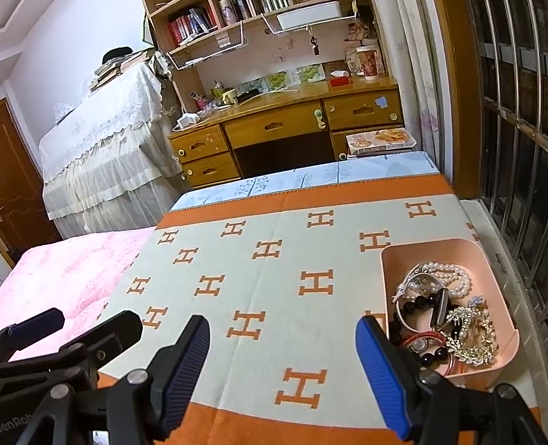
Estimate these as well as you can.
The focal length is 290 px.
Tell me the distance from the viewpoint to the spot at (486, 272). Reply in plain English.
It's 24.9 centimetres away.
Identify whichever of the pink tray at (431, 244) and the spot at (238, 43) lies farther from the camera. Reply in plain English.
The spot at (238, 43) is the more distant one.
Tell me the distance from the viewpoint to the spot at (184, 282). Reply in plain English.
I'd say 46.3 centimetres.
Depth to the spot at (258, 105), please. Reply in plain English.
Its depth is about 129.3 centimetres.
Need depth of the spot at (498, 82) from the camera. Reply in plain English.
I'd estimate 55.4 centimetres.
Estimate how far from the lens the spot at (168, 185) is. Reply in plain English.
Close to 156.8 centimetres.
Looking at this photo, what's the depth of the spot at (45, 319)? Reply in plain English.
It's roughly 16.1 centimetres from the lens.
